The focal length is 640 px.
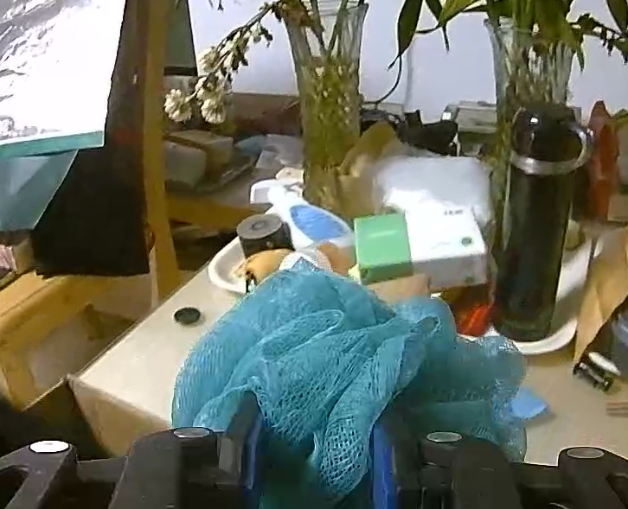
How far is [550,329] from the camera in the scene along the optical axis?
0.638 m

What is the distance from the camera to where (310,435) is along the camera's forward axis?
0.115 m

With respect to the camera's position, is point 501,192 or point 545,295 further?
point 501,192

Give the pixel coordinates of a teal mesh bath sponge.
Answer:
[326,371]

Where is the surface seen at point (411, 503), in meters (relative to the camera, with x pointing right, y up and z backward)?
(0.014, -0.036, -0.088)

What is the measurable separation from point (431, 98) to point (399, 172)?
0.544 metres

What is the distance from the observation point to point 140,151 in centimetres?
98.7

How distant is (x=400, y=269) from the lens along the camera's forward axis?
25.20 inches

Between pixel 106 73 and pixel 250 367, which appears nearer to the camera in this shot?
pixel 250 367

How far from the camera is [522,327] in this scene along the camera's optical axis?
63.2 cm

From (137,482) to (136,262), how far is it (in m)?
0.909

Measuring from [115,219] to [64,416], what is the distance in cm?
59.4

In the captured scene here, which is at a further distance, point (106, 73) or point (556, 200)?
point (106, 73)

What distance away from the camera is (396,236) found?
0.670m

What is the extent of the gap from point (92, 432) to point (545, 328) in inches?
17.78

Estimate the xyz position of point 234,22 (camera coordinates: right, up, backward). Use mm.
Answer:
(-182, 532, -1415)

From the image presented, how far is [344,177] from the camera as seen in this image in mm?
777

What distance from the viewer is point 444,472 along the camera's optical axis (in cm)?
8.6
